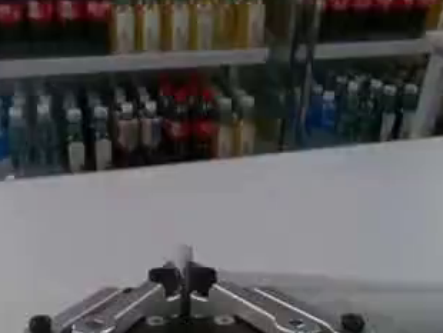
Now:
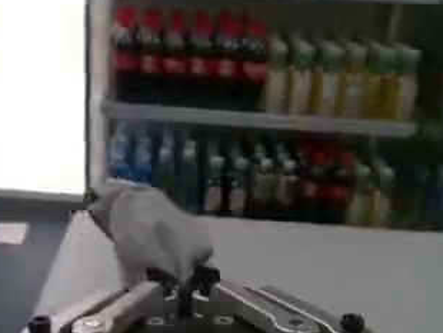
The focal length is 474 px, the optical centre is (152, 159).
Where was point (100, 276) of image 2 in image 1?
out of view
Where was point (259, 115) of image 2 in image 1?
[111, 58]
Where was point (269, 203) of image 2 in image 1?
[136, 150]
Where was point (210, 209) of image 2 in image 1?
[76, 166]
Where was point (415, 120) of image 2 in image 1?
[266, 45]
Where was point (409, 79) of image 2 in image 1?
[256, 3]
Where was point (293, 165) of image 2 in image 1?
[155, 106]
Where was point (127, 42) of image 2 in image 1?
out of view
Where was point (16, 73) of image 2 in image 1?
out of view
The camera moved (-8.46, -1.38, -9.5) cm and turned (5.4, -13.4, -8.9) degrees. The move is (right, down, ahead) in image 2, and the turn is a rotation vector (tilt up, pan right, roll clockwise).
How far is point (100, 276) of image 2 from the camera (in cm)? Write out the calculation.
In image 1: out of view, so can't triangulate
Depth ≈ 49.9 cm
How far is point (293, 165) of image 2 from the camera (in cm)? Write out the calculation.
In image 1: (155, 106)
Lens distortion: small
Corrected for the turn = (155, 106) rotated by (-5.4, 13.4, 8.9) degrees = (272, 160)
Parallax in x = 272 − 293 = -21 px
Pixels from centre = 272 − 152 = 120 px
Depth = (focal length × move right − pixels from centre × move ahead) ÷ parallax = (474 × (-8.46) − 120 × (-9.5)) ÷ (-21) = (-4010.04 − (-1140)) ÷ (-21) = -2870.04 ÷ (-21) = 136.7 cm
